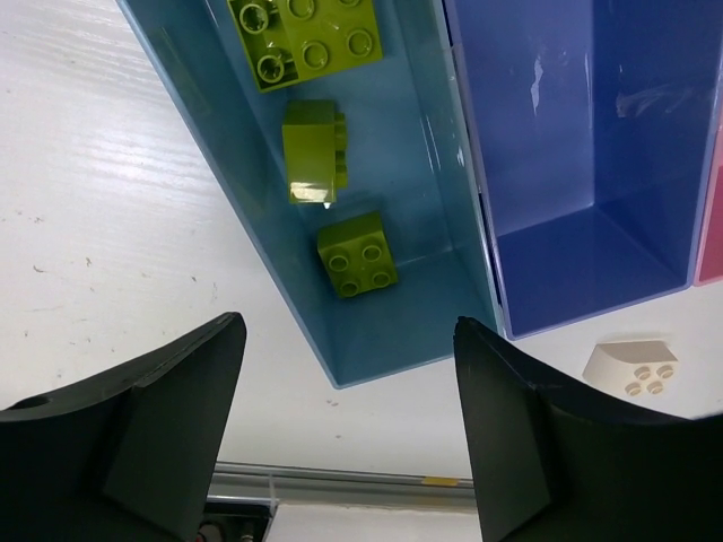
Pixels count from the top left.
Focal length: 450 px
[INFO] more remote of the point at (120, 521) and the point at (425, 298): the point at (425, 298)
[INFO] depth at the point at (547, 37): 0.179 metres
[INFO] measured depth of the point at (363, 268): 0.212 metres
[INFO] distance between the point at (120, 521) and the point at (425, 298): 0.154 metres
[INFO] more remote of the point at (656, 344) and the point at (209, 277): the point at (656, 344)
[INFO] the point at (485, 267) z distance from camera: 0.160 metres
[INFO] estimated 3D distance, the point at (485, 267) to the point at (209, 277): 0.147 metres
